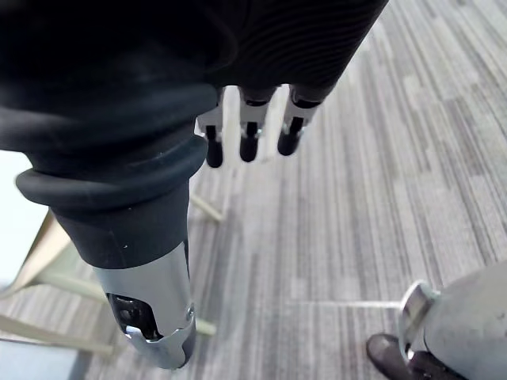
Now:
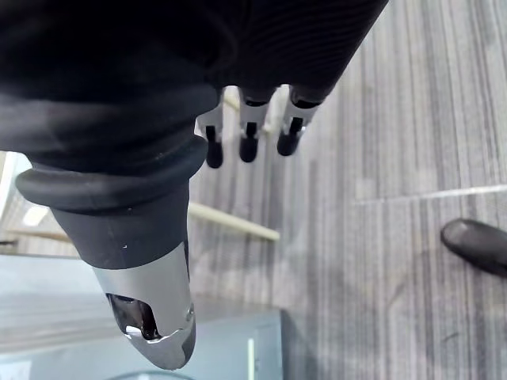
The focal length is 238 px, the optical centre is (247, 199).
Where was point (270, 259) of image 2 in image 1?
[202, 358]
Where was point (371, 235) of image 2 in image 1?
[302, 340]
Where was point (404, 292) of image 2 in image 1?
out of view
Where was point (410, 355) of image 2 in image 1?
out of view
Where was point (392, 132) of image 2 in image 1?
[323, 238]
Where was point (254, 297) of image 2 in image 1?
out of view
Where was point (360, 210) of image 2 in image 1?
[294, 310]
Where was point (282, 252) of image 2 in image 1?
[216, 350]
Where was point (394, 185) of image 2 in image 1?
[323, 289]
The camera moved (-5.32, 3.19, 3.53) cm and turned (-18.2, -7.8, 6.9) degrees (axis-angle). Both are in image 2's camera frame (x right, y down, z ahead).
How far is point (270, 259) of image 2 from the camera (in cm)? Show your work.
Match in image 1: (202, 358)
Lens distortion: small
Without the rotation = (202, 358) rotated by (18.2, 7.8, -6.9) degrees = (251, 266)
Disparity in x = 251 − 270 = -19 px
Pixels from centre = 251 − 247 = 4 px
Depth = (focal length × move right − pixels from centre × move ahead) / disparity = (238 × (-5.32) − 4 × 3.53) / (-19) = (-1266.16 − 14.12) / (-19) = -1280.28 / (-19) = 67.4 cm
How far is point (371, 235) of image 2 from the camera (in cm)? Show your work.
Match in image 1: (302, 340)
Lens distortion: small
Without the rotation = (302, 340) rotated by (18.2, 7.8, -6.9) degrees = (340, 247)
Disparity in x = 340 − 371 = -31 px
Pixels from centre = 340 − 247 = 93 px
Depth = (focal length × move right − pixels from centre × move ahead) / disparity = (238 × (-5.32) − 93 × 3.53) / (-31) = (-1266.16 − 328.29) / (-31) = -1594.45 / (-31) = 51.4 cm
